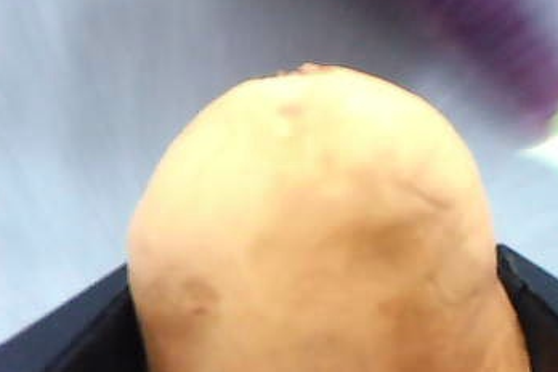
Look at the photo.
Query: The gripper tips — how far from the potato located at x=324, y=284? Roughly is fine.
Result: 0.04 m
